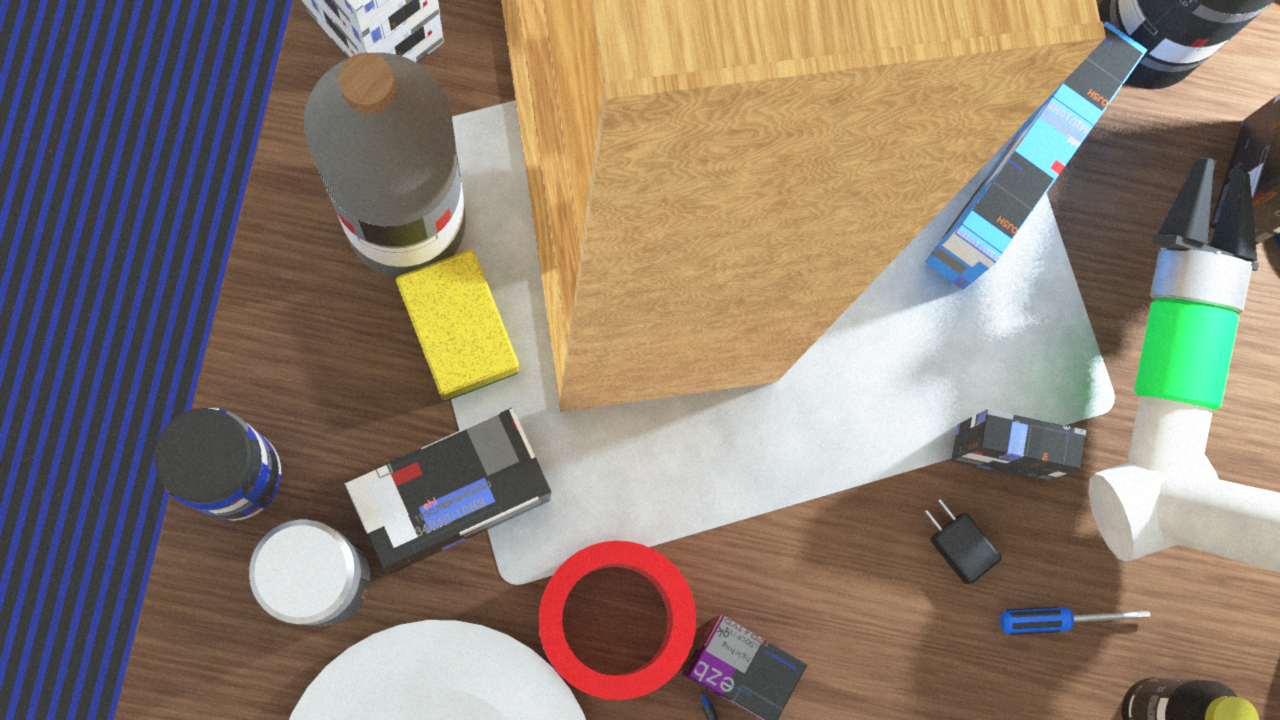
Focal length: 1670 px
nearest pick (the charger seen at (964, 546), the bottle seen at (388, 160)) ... bottle
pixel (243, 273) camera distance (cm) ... 121.1
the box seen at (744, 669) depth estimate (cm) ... 113.4
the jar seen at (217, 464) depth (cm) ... 106.5
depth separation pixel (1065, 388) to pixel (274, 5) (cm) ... 98.2
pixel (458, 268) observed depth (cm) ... 118.6
